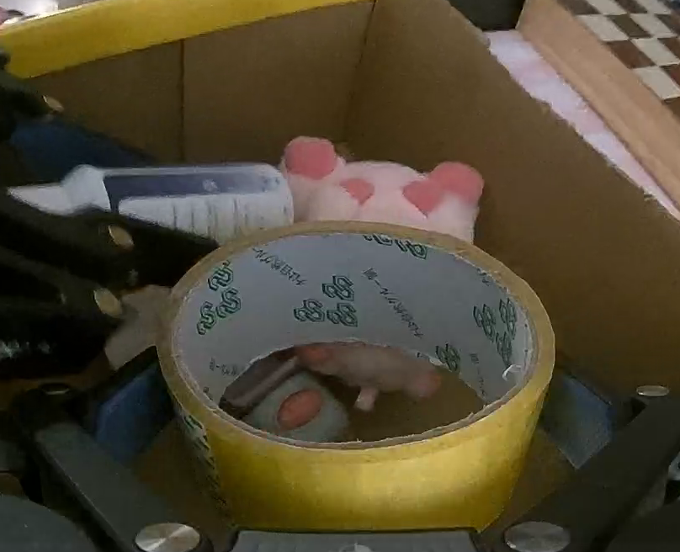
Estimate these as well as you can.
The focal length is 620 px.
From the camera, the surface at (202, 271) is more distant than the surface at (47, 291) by 2.4 cm.
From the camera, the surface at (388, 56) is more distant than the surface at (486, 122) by 3.6 cm.
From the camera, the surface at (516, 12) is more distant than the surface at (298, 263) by 28.9 cm.
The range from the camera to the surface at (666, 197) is 35.6 cm.
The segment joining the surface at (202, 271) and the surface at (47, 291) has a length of 3.5 cm.
